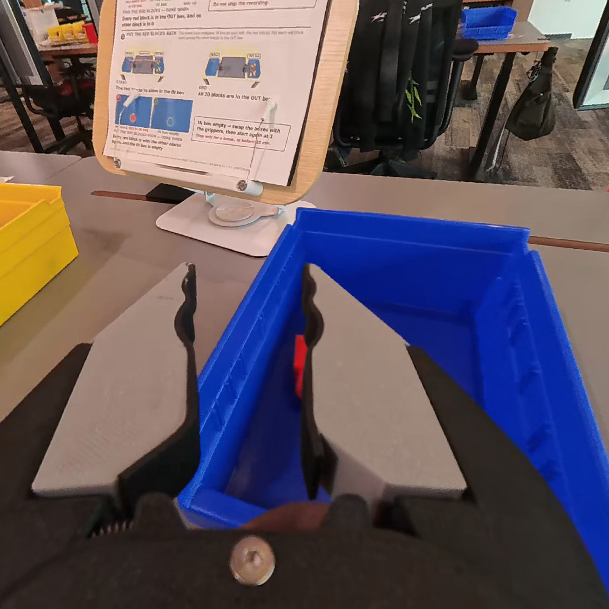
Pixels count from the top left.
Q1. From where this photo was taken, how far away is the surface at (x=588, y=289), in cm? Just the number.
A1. 46.3

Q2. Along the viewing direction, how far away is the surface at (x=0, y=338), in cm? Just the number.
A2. 38.8

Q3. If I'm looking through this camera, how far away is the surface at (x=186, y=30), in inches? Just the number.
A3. 16.4

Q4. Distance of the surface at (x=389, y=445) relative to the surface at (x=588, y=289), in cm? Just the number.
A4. 48.7

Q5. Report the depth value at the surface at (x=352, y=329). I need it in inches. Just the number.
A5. 4.0

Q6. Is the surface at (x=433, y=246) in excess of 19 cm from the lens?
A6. yes

